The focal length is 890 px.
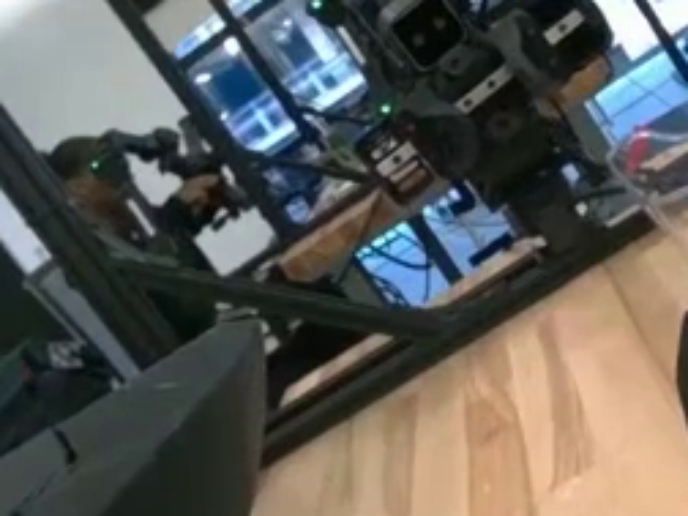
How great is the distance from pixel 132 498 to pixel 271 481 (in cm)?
75.0

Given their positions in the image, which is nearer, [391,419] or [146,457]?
[146,457]

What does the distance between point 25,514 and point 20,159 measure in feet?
2.481

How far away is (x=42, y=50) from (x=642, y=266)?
3267 mm

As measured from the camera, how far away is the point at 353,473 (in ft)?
2.293

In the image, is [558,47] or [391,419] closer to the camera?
[558,47]

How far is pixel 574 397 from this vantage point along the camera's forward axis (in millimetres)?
574

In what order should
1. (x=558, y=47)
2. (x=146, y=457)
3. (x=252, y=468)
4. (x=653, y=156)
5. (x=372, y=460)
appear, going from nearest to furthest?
(x=146, y=457) → (x=252, y=468) → (x=558, y=47) → (x=372, y=460) → (x=653, y=156)

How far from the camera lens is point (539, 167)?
74.3cm

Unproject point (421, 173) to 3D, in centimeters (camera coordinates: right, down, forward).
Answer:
(5.3, -5.7, 59.5)

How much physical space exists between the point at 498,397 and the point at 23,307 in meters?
3.006

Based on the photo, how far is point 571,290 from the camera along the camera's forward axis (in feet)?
2.404

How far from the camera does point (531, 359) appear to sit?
0.668 meters

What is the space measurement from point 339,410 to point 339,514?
17.8 cm

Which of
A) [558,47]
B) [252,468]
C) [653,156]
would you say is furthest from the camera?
[653,156]

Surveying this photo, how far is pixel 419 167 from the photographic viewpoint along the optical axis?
1.951 ft

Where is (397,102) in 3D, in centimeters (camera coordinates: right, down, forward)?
(3.6, -10.4, 58.6)

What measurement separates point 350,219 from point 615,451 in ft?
4.509

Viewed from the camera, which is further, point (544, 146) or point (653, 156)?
point (653, 156)

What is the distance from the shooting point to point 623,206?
0.749 metres

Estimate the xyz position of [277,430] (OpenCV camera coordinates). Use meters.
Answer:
(-0.061, 0.162, 0.864)

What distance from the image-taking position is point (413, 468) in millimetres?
640

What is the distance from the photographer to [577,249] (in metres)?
0.759
